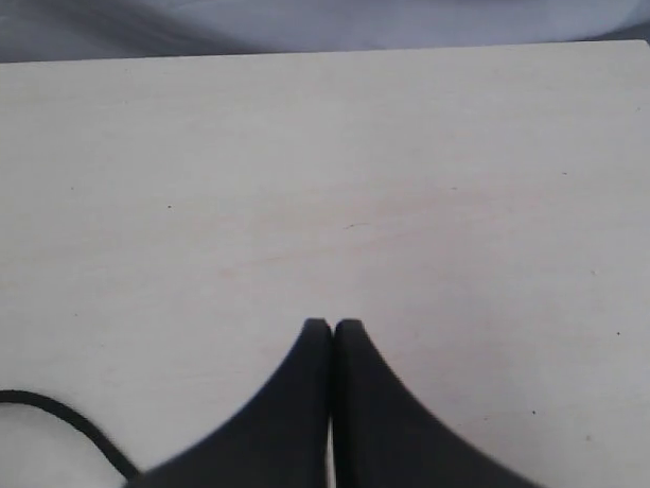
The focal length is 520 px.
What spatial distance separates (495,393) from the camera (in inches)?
12.89

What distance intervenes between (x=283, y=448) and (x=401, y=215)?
0.328 m

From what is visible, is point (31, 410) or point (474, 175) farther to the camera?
point (474, 175)

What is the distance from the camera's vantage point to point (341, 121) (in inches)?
16.79

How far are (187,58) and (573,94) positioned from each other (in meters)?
0.341

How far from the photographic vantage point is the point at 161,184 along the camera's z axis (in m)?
0.380

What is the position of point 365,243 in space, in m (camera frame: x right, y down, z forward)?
(0.029, 0.000, 0.371)

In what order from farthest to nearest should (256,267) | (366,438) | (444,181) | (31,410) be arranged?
(444,181), (256,267), (31,410), (366,438)

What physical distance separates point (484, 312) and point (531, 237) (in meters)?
0.076

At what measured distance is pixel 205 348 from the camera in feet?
1.060

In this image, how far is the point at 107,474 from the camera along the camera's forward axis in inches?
11.22

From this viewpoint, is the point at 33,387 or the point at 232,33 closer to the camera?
the point at 33,387

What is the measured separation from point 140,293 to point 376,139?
21.5 cm

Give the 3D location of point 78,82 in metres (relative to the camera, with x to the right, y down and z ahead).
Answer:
(-0.200, -0.131, 0.422)

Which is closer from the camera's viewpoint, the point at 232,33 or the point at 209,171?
the point at 209,171

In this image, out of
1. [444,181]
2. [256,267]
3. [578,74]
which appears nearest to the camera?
[256,267]

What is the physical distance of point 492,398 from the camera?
32.5cm

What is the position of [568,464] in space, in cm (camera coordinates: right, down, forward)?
(14.0, 12.7, 31.0)

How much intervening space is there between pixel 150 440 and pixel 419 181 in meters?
0.255

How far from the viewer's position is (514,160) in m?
0.422

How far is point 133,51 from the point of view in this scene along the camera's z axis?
2.539 feet

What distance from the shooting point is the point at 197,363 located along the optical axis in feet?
1.045

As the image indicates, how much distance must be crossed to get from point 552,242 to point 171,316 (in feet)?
0.895
